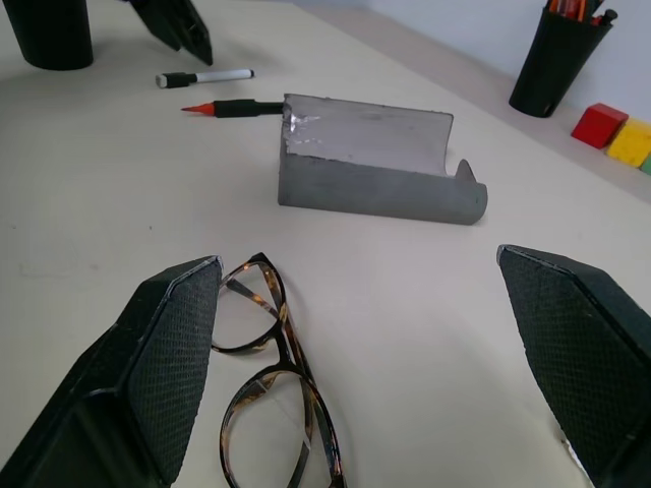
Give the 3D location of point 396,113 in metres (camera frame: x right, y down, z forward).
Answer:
(0.066, -0.116, 0.352)

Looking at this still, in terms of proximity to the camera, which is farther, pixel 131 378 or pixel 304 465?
pixel 304 465

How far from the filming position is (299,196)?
0.29m

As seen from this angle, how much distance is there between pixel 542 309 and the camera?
3.22 inches

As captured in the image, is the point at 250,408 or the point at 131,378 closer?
the point at 131,378

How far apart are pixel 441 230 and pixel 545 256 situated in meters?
0.22

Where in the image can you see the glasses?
(275,397)

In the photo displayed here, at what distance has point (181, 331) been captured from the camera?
0.246 ft

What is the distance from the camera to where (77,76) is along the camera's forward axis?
1.289 feet

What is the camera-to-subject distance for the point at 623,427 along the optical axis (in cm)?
6.1

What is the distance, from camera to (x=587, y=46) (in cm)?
45.3

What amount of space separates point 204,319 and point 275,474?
0.341 feet

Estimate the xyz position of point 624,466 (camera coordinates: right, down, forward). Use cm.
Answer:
(4.7, 3.4, 6.1)

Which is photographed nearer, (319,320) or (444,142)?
(319,320)

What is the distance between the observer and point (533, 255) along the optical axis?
3.40 inches

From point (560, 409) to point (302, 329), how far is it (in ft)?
0.49

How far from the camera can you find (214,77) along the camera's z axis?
43.6 cm

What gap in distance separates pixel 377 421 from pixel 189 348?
0.13 meters

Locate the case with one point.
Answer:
(371, 162)
